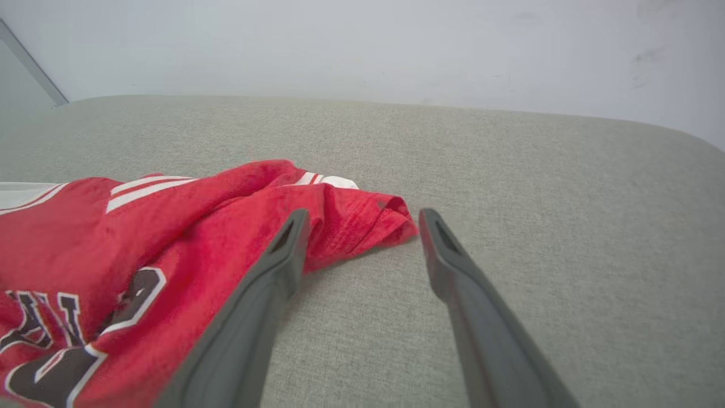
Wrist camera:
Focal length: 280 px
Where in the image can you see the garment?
(362, 221)

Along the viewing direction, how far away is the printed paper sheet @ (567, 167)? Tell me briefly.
I can't answer that: there isn't a printed paper sheet in the photo.

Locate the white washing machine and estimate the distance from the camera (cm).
I don't see any white washing machine in this image.

